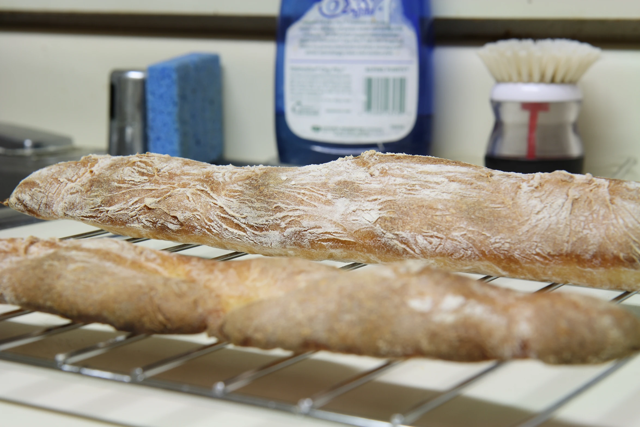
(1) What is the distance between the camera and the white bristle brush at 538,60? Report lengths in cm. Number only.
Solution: 55.7
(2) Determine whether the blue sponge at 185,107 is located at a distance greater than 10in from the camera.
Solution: Yes
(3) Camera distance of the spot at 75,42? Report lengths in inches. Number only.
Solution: 30.9
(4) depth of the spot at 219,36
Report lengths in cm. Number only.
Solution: 72.9
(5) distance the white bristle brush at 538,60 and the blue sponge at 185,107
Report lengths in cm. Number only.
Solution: 24.9
